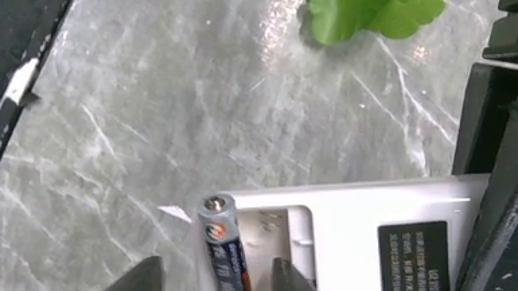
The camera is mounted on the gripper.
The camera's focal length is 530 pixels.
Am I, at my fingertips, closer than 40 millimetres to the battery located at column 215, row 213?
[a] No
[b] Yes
[b] Yes

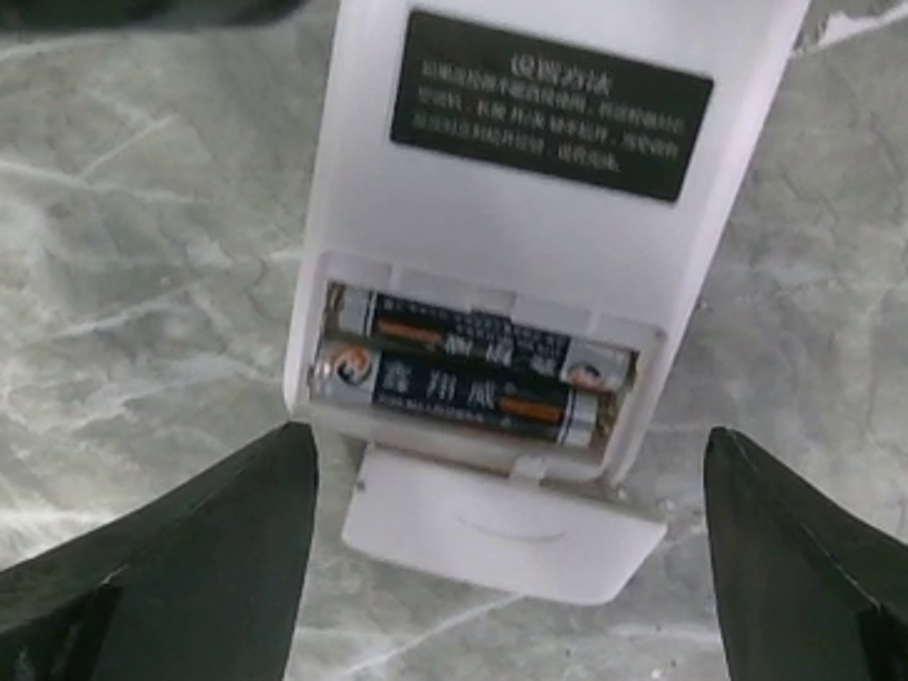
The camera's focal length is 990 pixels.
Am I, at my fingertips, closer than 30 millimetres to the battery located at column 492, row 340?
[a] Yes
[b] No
[a] Yes

